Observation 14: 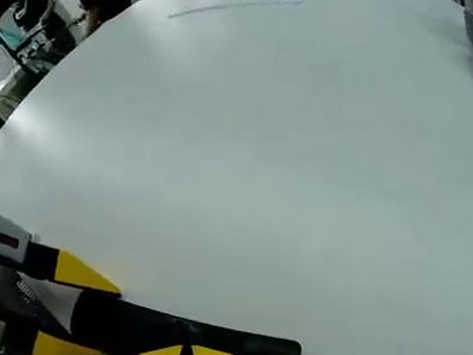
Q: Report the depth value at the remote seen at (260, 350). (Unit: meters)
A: 0.104 meters
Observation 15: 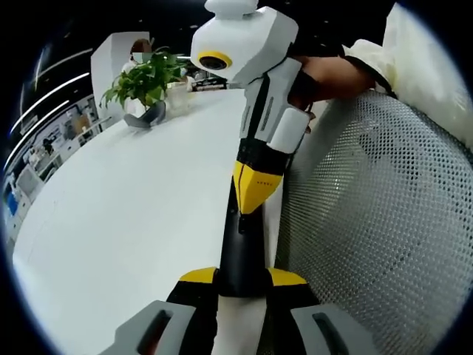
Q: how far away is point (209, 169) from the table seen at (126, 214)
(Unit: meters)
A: 0.149 meters
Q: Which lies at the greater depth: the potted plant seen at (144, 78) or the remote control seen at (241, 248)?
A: the potted plant
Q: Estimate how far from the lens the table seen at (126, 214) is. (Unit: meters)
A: 0.172 meters
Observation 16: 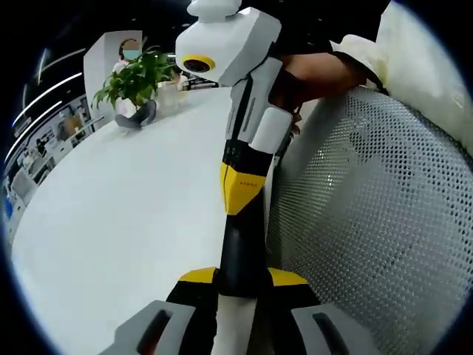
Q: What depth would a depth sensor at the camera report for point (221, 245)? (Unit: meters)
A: 0.144 meters
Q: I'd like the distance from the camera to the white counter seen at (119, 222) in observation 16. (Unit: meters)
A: 0.157 meters
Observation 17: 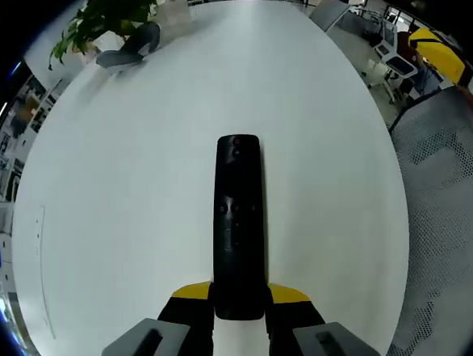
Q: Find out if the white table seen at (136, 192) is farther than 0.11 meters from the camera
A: yes
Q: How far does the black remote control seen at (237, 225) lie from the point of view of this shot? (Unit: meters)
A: 0.117 meters
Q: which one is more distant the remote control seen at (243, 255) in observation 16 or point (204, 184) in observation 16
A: point (204, 184) in observation 16
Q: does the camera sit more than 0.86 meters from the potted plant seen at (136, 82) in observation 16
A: no
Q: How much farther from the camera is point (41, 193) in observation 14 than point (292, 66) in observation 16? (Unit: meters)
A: 0.157 meters
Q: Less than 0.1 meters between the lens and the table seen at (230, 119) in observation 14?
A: no
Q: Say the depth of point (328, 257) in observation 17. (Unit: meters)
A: 0.121 meters
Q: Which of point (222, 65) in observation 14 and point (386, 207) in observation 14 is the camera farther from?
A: point (222, 65) in observation 14
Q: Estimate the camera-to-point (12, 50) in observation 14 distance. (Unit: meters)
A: 1.005 meters
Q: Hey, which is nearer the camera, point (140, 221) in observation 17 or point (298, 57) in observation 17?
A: point (140, 221) in observation 17
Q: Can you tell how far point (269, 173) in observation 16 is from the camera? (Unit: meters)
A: 0.219 meters
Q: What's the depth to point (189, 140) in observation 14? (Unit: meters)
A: 0.226 meters
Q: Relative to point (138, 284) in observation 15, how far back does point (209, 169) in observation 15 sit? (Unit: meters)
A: 0.138 meters
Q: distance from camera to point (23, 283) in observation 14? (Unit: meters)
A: 0.165 meters
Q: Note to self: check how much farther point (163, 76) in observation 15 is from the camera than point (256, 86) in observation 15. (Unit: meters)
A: 0.287 meters
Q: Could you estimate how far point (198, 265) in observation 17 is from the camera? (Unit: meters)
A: 0.128 meters
